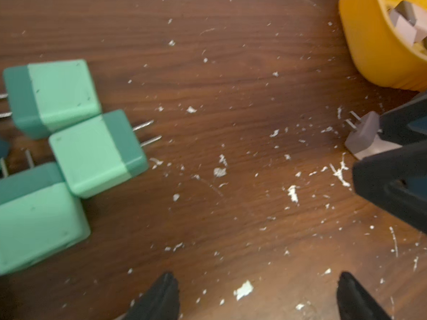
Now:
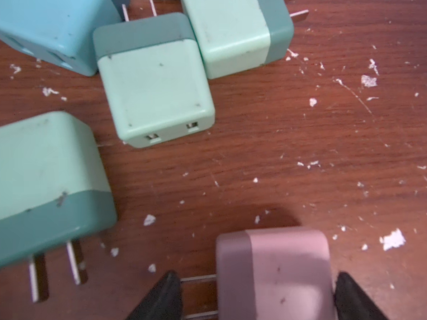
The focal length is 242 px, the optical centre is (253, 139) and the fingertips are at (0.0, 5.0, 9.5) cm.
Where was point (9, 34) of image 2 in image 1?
out of view
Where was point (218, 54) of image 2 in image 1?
[83, 187]
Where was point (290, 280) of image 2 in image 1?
out of view
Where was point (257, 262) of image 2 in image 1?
out of view
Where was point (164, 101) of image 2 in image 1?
[36, 236]
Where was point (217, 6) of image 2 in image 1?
[80, 152]
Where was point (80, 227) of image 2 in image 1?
out of view
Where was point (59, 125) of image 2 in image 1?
out of view
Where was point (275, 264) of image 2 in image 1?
out of view
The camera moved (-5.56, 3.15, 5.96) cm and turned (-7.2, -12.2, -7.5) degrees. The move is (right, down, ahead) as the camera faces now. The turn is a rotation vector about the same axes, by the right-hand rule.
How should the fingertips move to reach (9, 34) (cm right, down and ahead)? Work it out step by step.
In image 1: out of view, so can't triangulate
Depth ≈ 9.9 cm
Right of the camera ≈ -10.0 cm
Down from the camera ≈ -4.0 cm
From the fingertips = (right, down, depth) − fingertips = (-10.0, -4.0, 9.9) − (0.0, 5.0, 9.5) = (-10.0, -9.0, 0.4) cm
Is that point where the fingertips would close? no
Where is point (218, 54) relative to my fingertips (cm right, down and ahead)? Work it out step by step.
In image 1: (83, 187)
Lens distortion: small, but non-square pixels can throw off triangulation
Depth ≈ 10.9 cm
Right of the camera ≈ -1.6 cm
Down from the camera ≈ -3.6 cm
From the fingertips = (right, down, depth) − fingertips = (-1.6, -3.6, 10.9) − (0.0, 5.0, 9.5) = (-1.6, -8.6, 1.4) cm
Is that point where the fingertips would close? no
